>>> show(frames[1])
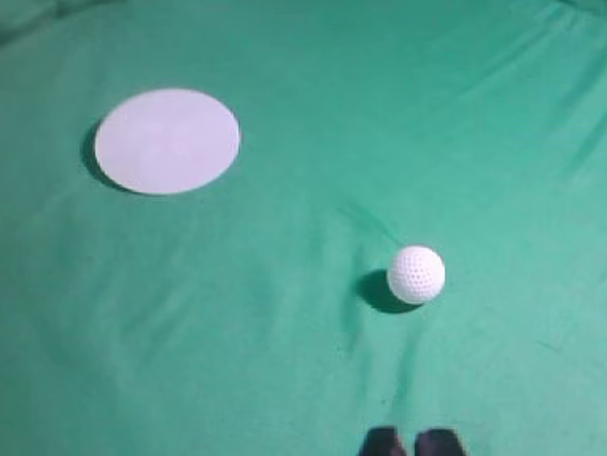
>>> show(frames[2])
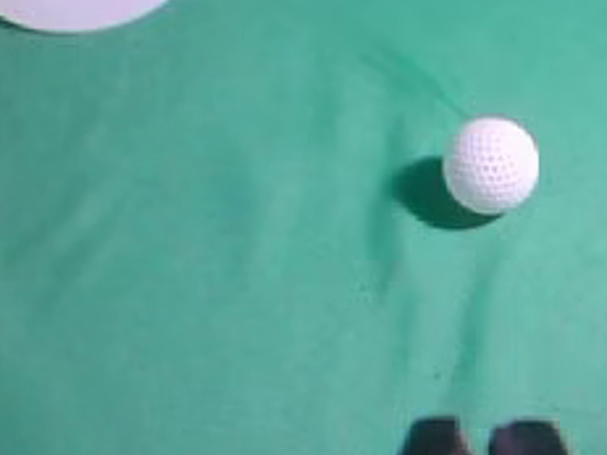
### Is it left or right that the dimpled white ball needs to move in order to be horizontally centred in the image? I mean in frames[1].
left

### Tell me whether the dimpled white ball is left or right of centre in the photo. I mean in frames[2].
right

